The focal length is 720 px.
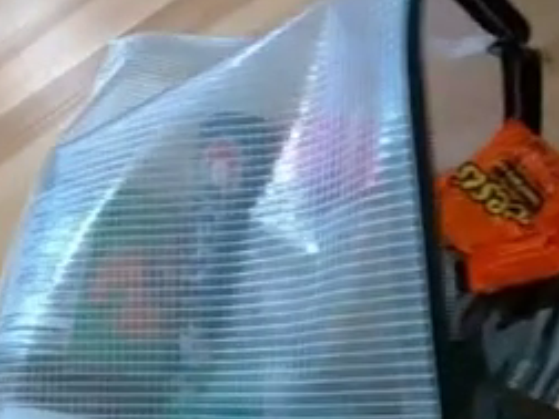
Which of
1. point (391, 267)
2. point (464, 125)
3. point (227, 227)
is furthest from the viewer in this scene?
point (464, 125)

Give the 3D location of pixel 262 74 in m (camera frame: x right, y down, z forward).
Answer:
(-0.006, -0.043, 0.239)

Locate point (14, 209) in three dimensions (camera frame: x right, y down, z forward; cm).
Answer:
(-12.7, 0.0, 33.3)

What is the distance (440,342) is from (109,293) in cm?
10.6

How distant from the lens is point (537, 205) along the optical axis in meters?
0.247

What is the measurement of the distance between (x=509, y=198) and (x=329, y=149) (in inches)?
2.94

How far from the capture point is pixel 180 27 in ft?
1.208

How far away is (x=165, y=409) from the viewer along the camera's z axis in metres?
0.222

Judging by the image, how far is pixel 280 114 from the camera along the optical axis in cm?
23.2

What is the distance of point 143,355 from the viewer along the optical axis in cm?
22.6

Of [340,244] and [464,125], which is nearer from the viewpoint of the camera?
[340,244]

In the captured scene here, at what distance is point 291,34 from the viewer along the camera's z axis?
0.236 meters

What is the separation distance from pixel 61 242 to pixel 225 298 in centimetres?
6.3

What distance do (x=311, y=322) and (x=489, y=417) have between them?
103 mm

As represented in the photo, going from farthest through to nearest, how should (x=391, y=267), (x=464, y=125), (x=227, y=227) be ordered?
(x=464, y=125) → (x=227, y=227) → (x=391, y=267)

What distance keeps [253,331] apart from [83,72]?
0.205 m

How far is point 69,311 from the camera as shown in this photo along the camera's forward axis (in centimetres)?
23.0

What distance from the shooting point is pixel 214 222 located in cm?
23.4

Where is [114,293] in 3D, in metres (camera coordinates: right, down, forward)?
(-0.055, 0.028, 0.231)

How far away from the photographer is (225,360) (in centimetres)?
21.9

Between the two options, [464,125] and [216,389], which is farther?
[464,125]

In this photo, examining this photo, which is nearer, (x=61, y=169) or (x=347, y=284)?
(x=347, y=284)

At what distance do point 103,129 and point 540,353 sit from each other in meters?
0.168
